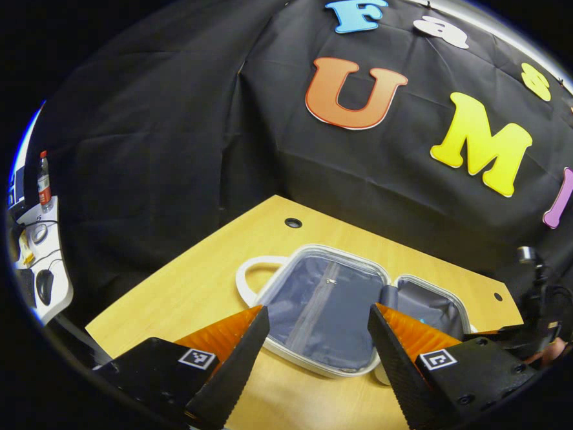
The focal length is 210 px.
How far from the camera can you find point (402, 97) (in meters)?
0.45

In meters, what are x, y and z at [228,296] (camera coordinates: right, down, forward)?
(-0.106, 0.156, 0.320)

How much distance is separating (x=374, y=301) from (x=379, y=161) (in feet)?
1.48

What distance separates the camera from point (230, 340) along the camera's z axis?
0.09m

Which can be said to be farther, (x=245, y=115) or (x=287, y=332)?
(x=245, y=115)

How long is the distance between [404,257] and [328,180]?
372 millimetres

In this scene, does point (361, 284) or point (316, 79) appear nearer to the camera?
point (361, 284)

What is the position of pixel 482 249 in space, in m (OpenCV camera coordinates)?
(0.696, 0.140, 0.476)

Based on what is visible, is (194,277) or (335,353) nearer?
(335,353)

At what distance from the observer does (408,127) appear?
47.2cm

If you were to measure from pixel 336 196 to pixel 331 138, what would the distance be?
0.21 m

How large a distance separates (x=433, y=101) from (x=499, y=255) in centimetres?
68.9

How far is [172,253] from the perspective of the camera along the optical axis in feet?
2.48

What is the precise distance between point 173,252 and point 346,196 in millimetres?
722

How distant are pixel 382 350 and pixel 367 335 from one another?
0.665 feet

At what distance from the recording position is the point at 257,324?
117mm

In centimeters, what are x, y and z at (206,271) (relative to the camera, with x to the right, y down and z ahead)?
(-15.8, 11.8, 36.0)

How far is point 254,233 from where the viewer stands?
20.08 inches

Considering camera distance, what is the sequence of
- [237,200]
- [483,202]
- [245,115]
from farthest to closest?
[237,200] > [245,115] > [483,202]

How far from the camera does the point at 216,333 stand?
0.319 ft

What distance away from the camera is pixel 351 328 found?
25.6 cm

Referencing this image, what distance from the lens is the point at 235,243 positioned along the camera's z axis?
1.506 ft

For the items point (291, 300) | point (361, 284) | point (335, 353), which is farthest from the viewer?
point (361, 284)
